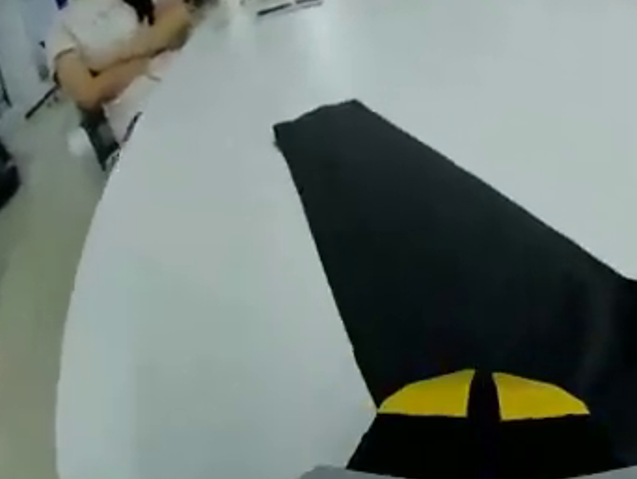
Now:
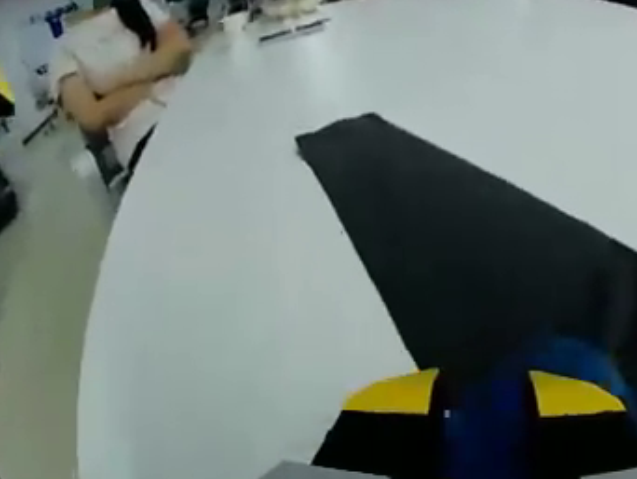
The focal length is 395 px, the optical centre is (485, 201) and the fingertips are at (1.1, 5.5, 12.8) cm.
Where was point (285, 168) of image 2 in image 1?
[264, 158]
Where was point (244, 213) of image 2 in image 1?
[218, 206]
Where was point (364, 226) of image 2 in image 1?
[333, 225]
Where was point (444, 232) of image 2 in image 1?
[411, 237]
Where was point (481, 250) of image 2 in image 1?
[448, 261]
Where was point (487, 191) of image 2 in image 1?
[462, 191]
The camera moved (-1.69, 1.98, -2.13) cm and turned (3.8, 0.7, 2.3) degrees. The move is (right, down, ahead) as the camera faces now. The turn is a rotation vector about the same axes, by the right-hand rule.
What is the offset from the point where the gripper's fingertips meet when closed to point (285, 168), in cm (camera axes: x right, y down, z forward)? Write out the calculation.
Match in image 1: (264, 158)
Lens distortion: too large to triangulate
Depth ~ 30.3 cm
Right of the camera ~ -16.8 cm
Down from the camera ~ -2.8 cm
Offset = (right, down, depth) - fingertips = (-16.8, -2.8, 30.3) - (1.1, 5.5, 12.8) = (-17.9, -8.3, 17.5) cm
Between the fingers? no
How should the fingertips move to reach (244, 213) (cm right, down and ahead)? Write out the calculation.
Match in image 1: (218, 206)
Lens distortion: too large to triangulate
Depth ~ 25.6 cm
Right of the camera ~ -17.9 cm
Down from the camera ~ 0.9 cm
Offset = (right, down, depth) - fingertips = (-17.9, 0.9, 25.6) - (1.1, 5.5, 12.8) = (-19.0, -4.6, 12.8) cm
Between the fingers? no
